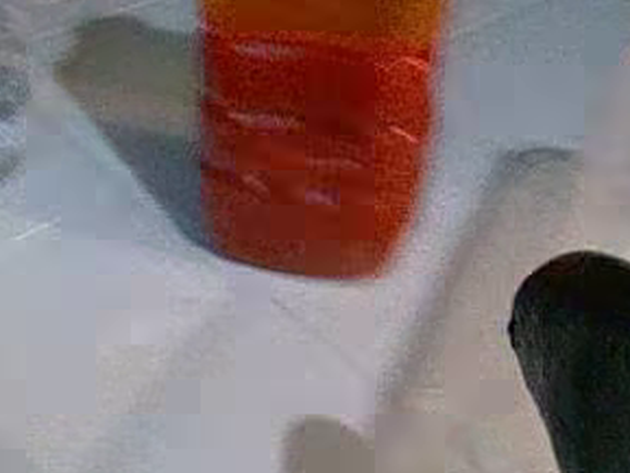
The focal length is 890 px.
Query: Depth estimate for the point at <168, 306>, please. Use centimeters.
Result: The point at <168, 306> appears at a camera distance of 21.8 centimetres.
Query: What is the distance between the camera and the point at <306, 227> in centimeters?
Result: The distance from the camera to the point at <306, 227> is 22.2 centimetres.
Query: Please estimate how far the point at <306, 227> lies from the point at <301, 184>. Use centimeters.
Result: As the crow flies, the point at <306, 227> to the point at <301, 184> is 1.3 centimetres.
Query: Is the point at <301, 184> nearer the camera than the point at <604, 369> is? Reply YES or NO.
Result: NO
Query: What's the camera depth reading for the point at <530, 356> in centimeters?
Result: The camera sees the point at <530, 356> at a depth of 10.6 centimetres.
